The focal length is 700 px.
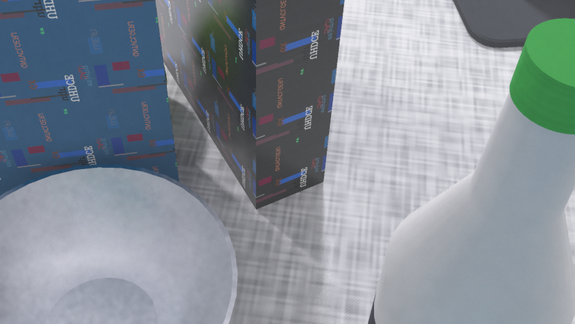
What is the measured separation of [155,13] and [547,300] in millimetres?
265

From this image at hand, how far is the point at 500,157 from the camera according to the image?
0.716 ft

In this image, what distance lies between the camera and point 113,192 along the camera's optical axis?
0.48 meters

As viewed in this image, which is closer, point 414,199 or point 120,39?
point 120,39

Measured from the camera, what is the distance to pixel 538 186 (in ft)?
0.71

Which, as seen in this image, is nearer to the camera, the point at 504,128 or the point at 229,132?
the point at 504,128

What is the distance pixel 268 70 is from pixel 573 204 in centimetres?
27.3

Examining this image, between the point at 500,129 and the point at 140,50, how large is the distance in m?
0.26

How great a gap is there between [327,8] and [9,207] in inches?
9.49

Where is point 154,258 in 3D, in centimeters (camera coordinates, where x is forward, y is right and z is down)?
(48.5, -9.1, 6.6)

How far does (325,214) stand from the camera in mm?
528

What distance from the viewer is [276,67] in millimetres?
429

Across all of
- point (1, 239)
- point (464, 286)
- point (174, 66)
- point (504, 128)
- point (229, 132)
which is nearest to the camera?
point (504, 128)

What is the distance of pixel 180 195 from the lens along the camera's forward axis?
467mm

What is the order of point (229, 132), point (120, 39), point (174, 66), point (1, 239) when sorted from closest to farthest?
point (120, 39) → point (1, 239) → point (229, 132) → point (174, 66)

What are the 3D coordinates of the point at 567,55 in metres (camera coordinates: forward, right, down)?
(0.193, 0.077, -0.029)

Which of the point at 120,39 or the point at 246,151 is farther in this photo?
the point at 246,151

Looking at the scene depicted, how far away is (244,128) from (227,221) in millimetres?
78

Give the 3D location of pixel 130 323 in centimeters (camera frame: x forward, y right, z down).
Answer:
(46.1, -10.3, 10.5)

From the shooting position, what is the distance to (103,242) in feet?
1.60

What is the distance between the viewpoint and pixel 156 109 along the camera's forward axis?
462mm

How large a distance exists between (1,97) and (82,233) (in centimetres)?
11.0

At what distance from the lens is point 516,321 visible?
249mm
